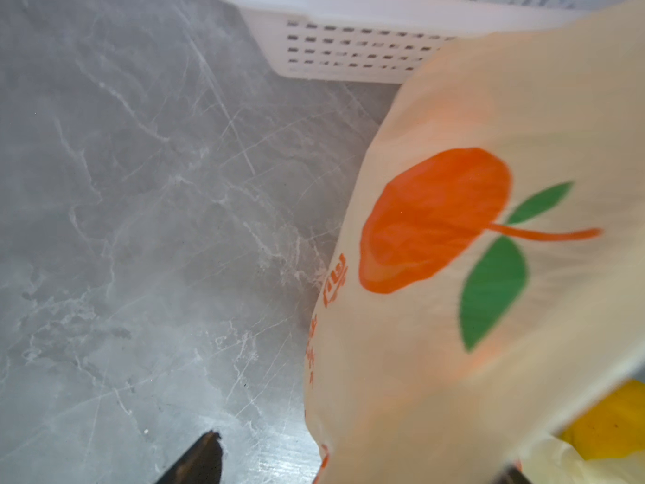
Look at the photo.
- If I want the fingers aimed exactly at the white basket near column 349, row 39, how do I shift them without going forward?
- right: 0 cm / up: 12 cm
